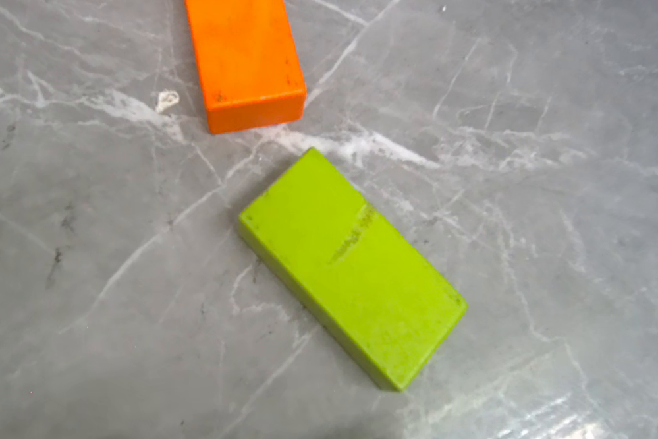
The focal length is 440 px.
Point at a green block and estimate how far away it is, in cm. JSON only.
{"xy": [365, 282], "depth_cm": 11.4}
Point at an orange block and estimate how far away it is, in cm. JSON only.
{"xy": [242, 32], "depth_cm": 12.8}
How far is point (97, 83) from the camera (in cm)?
13.4
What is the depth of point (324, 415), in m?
0.116
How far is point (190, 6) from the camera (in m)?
0.129
